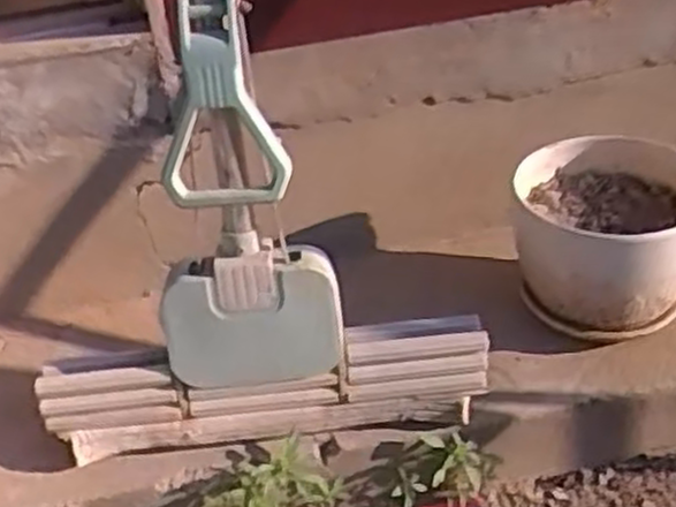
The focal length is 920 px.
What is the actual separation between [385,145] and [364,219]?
0.287 feet

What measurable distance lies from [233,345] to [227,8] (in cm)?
26.6

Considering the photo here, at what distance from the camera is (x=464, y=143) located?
0.915 m

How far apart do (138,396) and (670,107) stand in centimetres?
58.0

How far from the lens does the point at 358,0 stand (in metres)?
0.797

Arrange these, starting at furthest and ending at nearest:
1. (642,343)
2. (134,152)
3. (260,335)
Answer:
(134,152) → (642,343) → (260,335)

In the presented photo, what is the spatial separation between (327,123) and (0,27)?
31.8cm

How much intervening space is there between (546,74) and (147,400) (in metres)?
0.474

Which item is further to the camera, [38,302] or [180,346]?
[38,302]

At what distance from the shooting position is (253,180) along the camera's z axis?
67.9 centimetres

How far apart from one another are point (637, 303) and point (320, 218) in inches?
12.88

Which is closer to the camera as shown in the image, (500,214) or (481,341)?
(481,341)

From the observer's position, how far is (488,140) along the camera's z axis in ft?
2.997

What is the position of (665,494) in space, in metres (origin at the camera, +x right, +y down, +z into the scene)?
(0.275, 0.203, 0.790)

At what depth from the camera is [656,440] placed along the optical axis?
0.821 meters

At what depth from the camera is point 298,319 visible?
28.69 inches

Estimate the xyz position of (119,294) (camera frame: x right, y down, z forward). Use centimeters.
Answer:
(-23.2, 4.3, 97.0)

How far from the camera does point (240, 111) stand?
2.109ft

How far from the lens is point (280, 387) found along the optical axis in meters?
0.758

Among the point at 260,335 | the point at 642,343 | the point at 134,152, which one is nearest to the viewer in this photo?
the point at 260,335

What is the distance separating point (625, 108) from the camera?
91.4 centimetres

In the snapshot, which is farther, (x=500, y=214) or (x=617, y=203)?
(x=500, y=214)

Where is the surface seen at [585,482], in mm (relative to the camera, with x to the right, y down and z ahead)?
(216, 200, 816)
